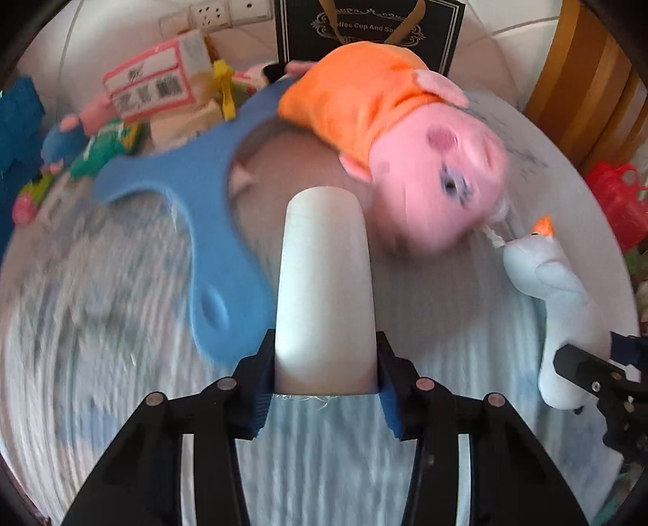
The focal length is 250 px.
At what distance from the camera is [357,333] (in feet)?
0.297

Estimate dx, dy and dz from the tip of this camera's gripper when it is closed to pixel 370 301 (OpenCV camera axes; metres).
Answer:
(0.020, -0.023, -0.028)

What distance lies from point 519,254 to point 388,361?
0.109 metres

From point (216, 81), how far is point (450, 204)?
0.262m

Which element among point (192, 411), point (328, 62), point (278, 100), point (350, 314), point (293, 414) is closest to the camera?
point (192, 411)

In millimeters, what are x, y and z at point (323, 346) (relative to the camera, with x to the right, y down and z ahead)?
(0, 26, 86)

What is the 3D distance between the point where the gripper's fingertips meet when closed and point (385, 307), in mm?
40

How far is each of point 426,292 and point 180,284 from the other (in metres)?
0.158

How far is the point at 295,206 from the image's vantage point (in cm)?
11.9

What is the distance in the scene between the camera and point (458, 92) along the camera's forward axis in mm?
115

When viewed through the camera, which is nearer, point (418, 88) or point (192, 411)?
point (192, 411)

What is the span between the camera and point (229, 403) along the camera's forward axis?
0.067 m

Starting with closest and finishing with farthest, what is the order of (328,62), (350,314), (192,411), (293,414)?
(192,411) < (350,314) < (293,414) < (328,62)

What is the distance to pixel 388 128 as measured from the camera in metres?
0.124

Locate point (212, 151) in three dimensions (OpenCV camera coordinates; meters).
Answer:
(-0.086, -0.094, 0.161)

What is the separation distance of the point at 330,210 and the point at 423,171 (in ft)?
0.173

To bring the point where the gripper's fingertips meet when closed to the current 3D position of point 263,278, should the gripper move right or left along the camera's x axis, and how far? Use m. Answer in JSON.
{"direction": "left", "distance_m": 0.034}

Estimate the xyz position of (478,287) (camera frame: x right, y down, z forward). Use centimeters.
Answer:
(10.4, 1.0, 14.4)

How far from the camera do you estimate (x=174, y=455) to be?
0.049 metres

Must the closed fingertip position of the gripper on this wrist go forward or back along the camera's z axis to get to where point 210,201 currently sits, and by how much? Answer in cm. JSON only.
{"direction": "forward", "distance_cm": 2.2}

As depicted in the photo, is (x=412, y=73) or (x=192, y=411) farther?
(x=412, y=73)

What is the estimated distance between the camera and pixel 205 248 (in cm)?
14.3

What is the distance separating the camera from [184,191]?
155 mm

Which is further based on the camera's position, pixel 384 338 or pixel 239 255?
pixel 239 255

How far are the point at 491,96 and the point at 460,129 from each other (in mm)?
440

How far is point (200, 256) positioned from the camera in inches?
5.57

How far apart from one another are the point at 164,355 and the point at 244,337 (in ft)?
0.196
